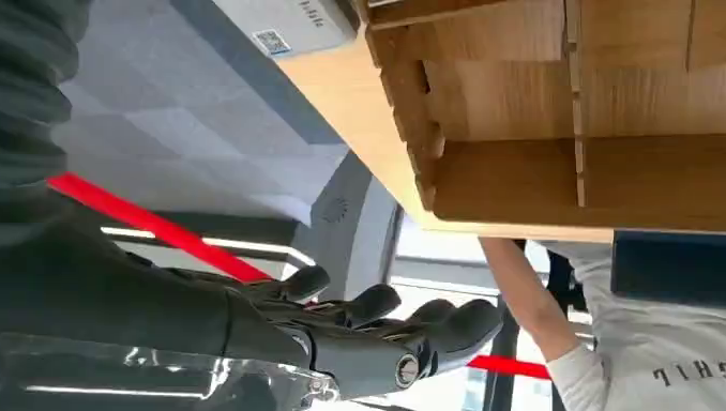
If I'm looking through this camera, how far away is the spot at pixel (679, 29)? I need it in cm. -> 21.2cm.
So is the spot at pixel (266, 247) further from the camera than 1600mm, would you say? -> Yep.
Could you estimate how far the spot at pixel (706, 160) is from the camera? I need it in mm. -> 250mm.
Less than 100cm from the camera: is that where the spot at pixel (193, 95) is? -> Nope.
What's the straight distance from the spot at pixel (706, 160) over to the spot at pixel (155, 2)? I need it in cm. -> 173.0cm.
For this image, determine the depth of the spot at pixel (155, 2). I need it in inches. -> 61.8in.
